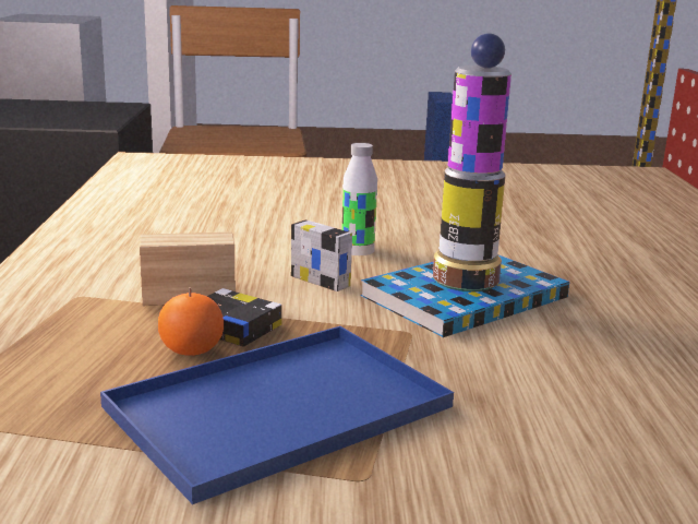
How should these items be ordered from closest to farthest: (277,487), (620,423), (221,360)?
(277,487) → (620,423) → (221,360)

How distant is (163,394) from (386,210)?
2.347ft

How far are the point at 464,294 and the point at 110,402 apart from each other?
458 mm

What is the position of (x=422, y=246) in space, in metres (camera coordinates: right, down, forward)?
(0.111, -0.024, 1.299)

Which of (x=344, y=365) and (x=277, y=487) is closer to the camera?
(x=277, y=487)

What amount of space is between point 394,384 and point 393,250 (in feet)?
1.40

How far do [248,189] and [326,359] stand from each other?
27.95 inches

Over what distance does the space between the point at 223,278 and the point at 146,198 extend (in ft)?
1.64

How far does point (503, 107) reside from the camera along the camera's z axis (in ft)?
3.30

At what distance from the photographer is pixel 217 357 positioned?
0.92 m

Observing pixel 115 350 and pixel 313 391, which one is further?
pixel 115 350

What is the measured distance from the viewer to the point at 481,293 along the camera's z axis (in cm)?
106.7

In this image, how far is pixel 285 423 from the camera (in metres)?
0.79

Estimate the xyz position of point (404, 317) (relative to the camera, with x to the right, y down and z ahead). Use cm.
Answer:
(6.6, 6.6, 104.1)

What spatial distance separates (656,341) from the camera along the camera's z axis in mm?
1002

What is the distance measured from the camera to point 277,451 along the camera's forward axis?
2.458 ft

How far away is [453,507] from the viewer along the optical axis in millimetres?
689

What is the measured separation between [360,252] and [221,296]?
291 millimetres

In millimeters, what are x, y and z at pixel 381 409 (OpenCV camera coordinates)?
(31, 141, 823)

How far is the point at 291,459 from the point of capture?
72.9 cm

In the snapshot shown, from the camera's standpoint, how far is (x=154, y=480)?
709mm

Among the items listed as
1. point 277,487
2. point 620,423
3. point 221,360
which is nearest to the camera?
point 277,487
